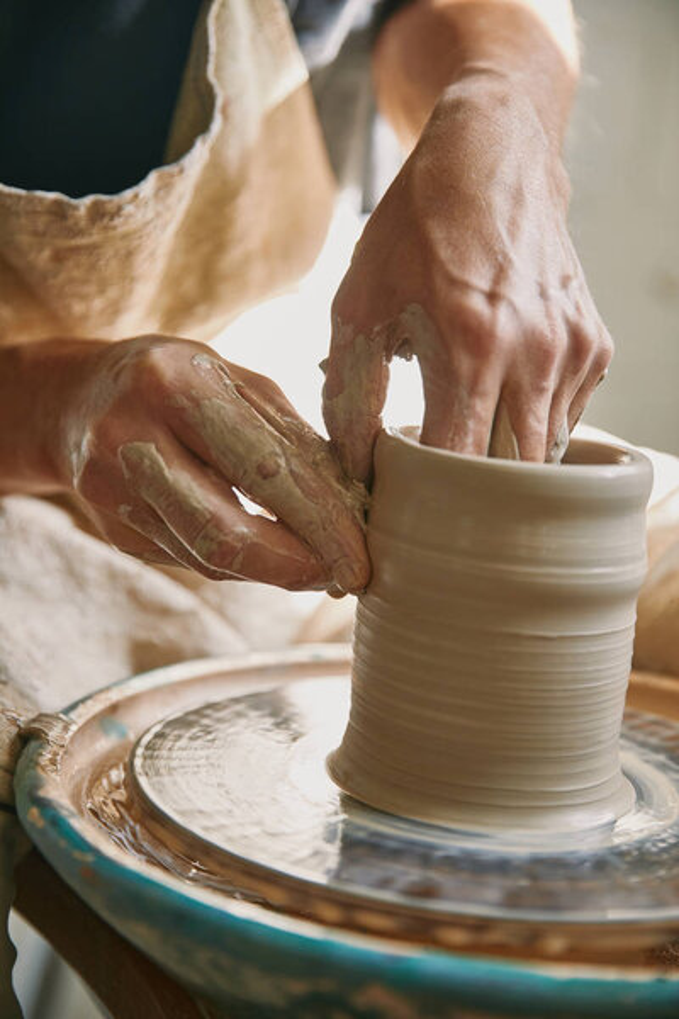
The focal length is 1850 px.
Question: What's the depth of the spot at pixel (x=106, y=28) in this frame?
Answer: ~102 cm

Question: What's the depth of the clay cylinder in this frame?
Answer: ~72 cm

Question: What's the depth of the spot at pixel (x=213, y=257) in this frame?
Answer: ~106 cm

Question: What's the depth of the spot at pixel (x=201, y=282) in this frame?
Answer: ~106 cm

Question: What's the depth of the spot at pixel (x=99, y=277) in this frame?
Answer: ~99 cm

